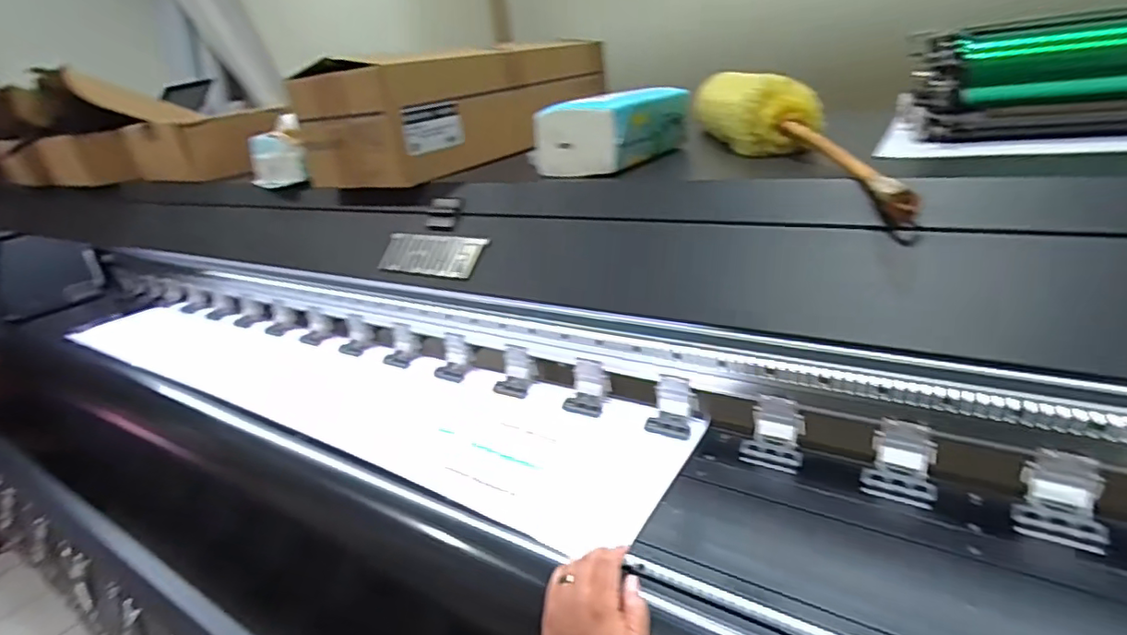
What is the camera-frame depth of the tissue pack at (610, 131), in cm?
64.2
